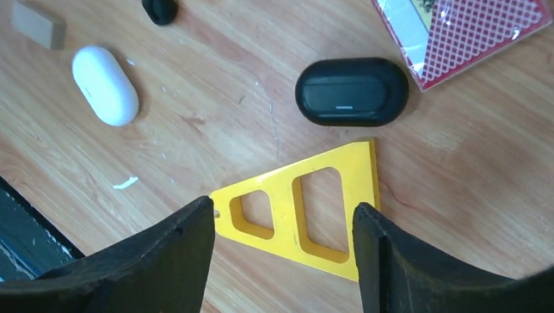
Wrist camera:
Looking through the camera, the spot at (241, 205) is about 28.4 centimetres away.
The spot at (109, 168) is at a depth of 34.2 centimetres.
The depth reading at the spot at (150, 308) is 8.5 centimetres.
